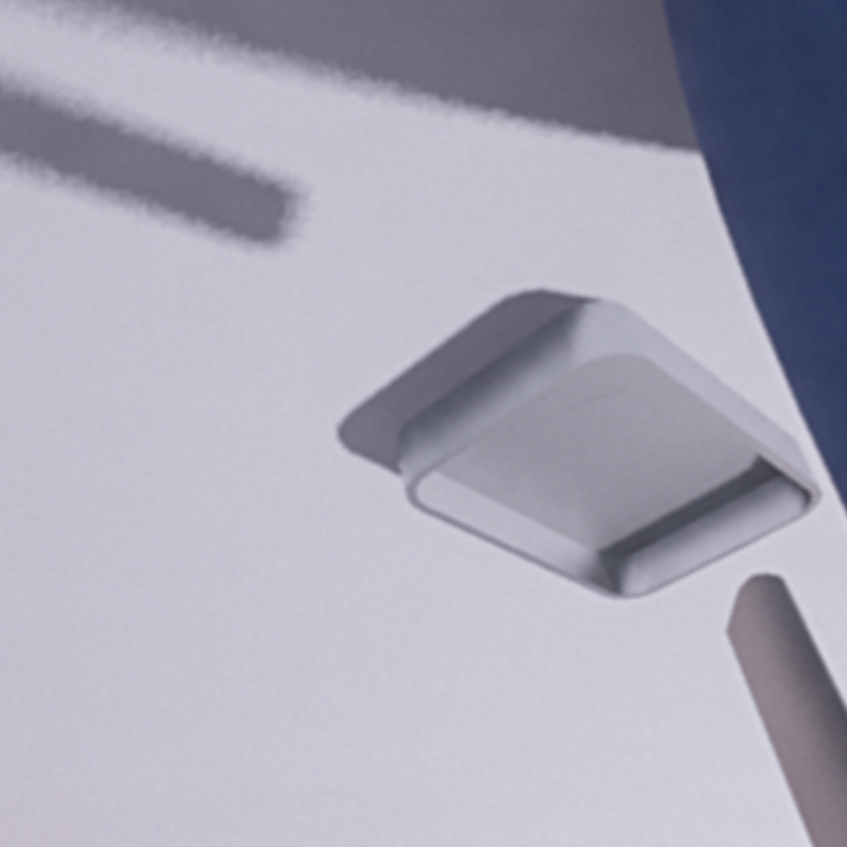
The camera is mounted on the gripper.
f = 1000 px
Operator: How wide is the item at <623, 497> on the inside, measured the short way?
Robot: 0.039 meters.
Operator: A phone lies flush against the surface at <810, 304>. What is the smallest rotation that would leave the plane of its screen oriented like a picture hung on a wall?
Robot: 2 deg.
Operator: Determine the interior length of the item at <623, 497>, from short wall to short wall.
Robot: 0.060 meters.
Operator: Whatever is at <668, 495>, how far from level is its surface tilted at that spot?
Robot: 0 deg.
